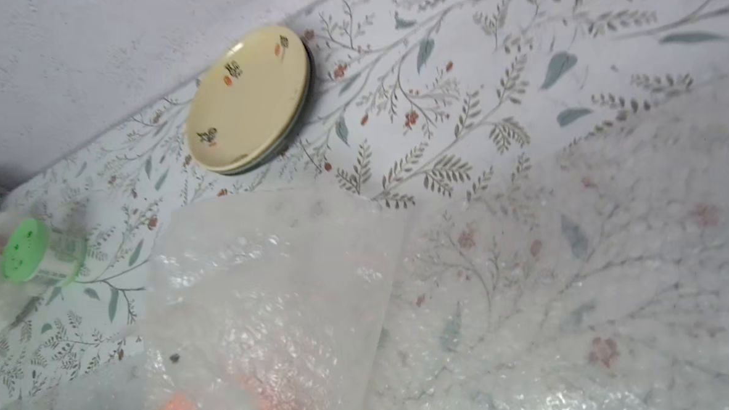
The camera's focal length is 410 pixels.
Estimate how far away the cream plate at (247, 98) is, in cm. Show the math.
Actual span ≈ 15.2 cm
Edge pixels: (193, 158), (307, 47)
Span in pixels = √((307 - 193)² + (158 - 47)²) = 159 px
Distance from the camera = focal length × actual span / span in pixels = 410 × 15.2 / 159 = 39.2 cm
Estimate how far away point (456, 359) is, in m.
0.263
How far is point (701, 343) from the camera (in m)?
0.211
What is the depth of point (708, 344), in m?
0.209
